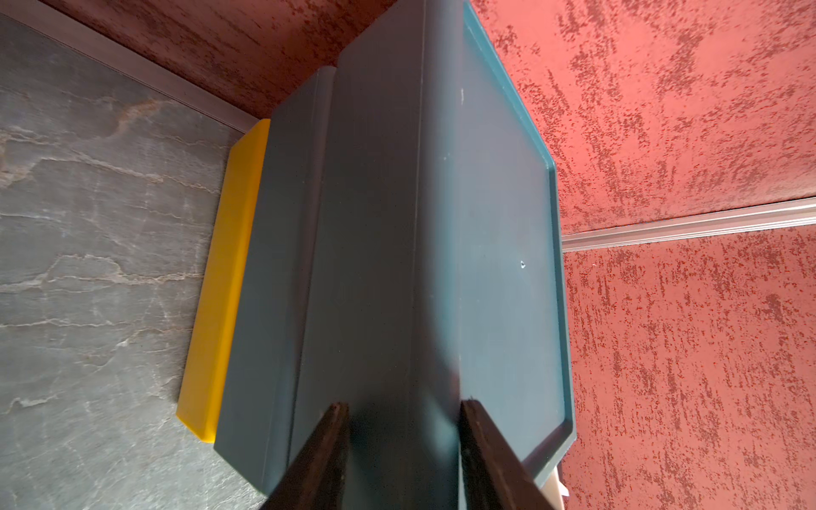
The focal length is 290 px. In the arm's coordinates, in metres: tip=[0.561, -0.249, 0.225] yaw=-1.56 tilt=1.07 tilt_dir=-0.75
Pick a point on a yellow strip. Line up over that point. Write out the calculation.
Yellow strip: at (196, 411)
Going straight down, the gripper lands at: (405, 414)
Error right in the picture ≈ -0.012 m
Error up in the picture ≈ -0.022 m
Picture right, in the arm's axes = (cos(yaw), sin(yaw)) = (cos(-1.56), sin(-1.56)) = (0.011, -1.000)
Picture up, in the arm's axes = (-sin(yaw), cos(yaw)) = (1.000, 0.011)
Move = error right × picture right + error up × picture up = -0.012 × (0.011, -1.000) + (-0.022) × (1.000, 0.011) = (-0.022, 0.012) m
Target = tip + move = (0.561, -0.249) + (-0.022, 0.012) = (0.539, -0.237) m
Distance to move = √((-0.022)² + 0.012²) = 0.025 m
Lined up before the move (within 0.02 m)? 0.025 ≥ 0.02, so no
